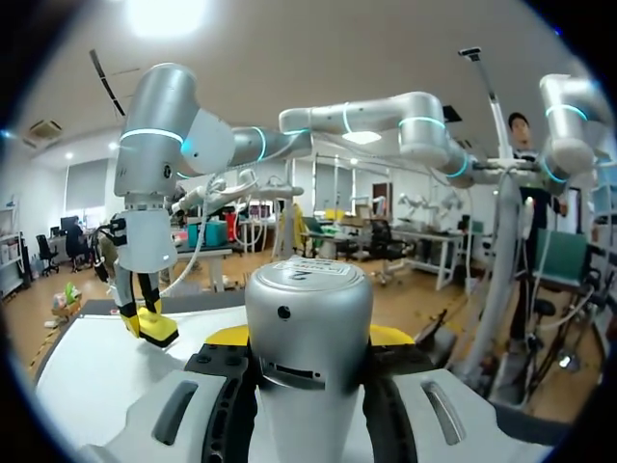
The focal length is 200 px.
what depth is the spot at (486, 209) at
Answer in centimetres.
302.5 cm or so.

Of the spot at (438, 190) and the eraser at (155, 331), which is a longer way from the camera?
The spot at (438, 190), I'd say.

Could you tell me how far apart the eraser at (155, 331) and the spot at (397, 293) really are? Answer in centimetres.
About 259.2 cm.

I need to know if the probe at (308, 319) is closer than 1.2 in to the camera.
No

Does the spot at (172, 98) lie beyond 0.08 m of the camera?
Yes

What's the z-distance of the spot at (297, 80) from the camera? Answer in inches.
That's 77.4 in.

